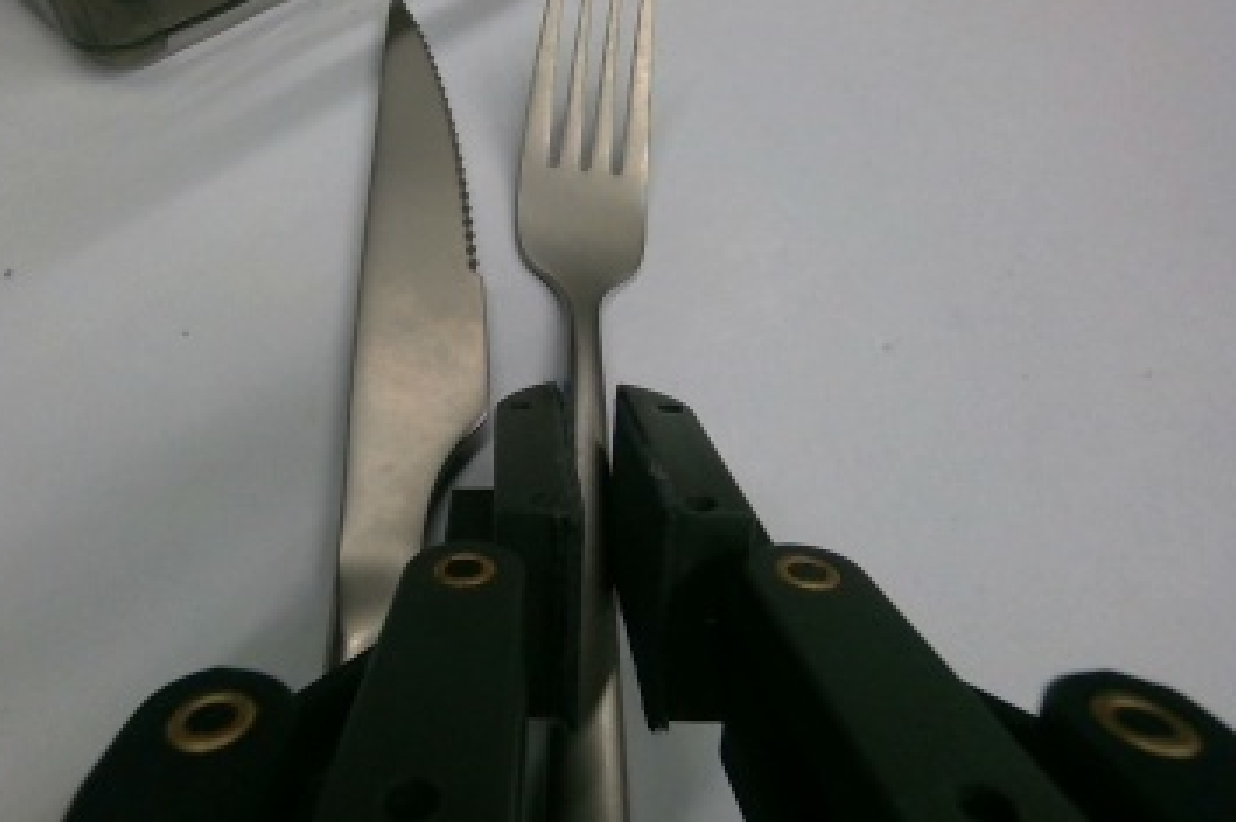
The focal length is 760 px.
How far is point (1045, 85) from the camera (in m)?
0.18
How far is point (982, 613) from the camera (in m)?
0.12
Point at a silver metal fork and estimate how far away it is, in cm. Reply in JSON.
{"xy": [586, 162], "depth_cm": 13.8}
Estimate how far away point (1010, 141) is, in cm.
16.6
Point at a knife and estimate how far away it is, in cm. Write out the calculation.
Pixel: (421, 390)
Edge pixels: (358, 331), (484, 341)
Apparent size = sqrt((484 - 358)^2 + (341 - 331)^2) = 126 px
True size: about 2.0 cm
Distance = focal length * true size / apparent size = 760 * 2.0 / 126 = 12.1 cm
